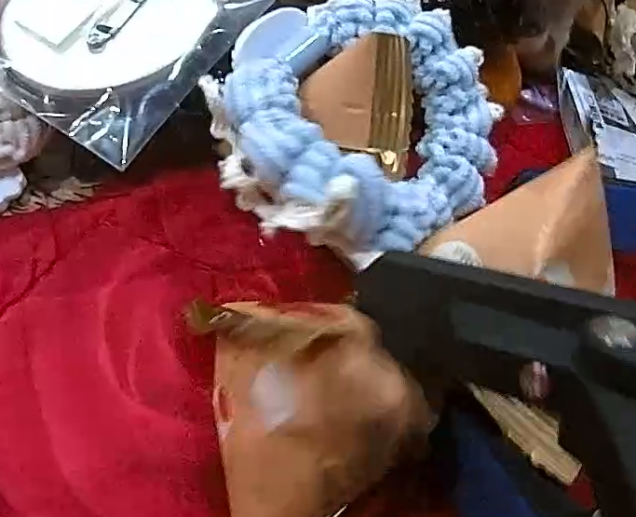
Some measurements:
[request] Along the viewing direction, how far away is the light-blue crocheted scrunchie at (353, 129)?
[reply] 11.6 centimetres
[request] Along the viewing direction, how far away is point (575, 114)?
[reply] 17.4 centimetres
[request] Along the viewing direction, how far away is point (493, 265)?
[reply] 9.5 centimetres
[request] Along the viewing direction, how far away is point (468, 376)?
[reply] 7.9 centimetres
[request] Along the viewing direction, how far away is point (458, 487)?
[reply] 10.3 centimetres
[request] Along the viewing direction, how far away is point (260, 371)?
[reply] 9.5 centimetres
